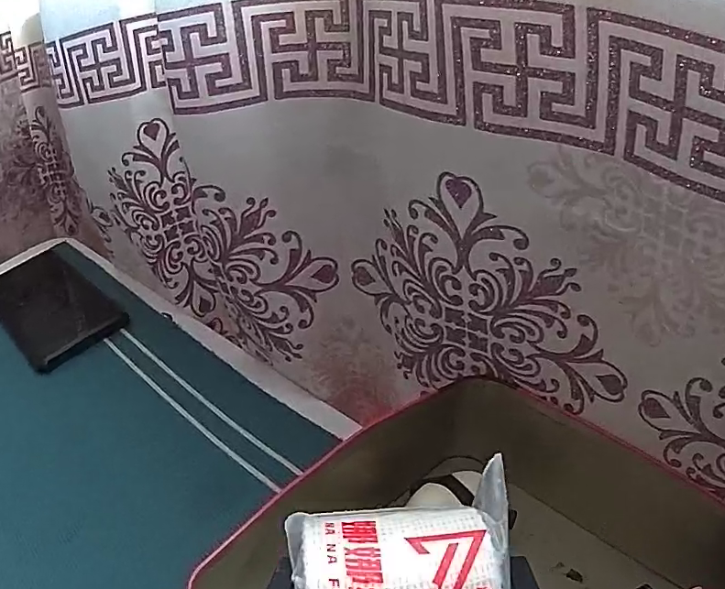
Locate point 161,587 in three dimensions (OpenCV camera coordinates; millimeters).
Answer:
(-95, 128, 220)

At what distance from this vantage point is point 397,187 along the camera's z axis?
0.246 metres

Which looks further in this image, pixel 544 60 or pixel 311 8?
pixel 311 8

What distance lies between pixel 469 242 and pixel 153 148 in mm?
225

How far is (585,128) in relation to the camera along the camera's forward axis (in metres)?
0.174

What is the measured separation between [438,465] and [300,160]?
165 mm

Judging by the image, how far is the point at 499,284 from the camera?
23.1cm

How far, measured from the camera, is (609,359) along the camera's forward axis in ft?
0.700

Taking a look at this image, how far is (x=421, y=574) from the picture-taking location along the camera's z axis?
90mm

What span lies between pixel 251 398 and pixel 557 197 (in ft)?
0.701

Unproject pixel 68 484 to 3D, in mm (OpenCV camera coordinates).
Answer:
(-165, 96, 269)

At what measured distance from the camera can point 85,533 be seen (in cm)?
24.3

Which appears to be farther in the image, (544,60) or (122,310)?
(122,310)

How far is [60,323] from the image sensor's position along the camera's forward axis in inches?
15.07

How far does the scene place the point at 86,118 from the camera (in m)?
0.337

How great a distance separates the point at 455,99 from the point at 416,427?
0.142m

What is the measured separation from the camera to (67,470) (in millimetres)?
278

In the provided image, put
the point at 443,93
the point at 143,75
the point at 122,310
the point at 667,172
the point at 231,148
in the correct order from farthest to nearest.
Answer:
the point at 122,310 > the point at 143,75 > the point at 231,148 > the point at 443,93 > the point at 667,172

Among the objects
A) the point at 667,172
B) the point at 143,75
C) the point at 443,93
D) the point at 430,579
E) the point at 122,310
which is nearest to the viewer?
the point at 430,579

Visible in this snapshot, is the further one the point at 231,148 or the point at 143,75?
the point at 143,75

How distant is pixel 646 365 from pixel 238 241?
0.651 feet

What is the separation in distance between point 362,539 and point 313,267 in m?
0.213

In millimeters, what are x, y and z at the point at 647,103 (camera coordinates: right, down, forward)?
(86, -64, 154)
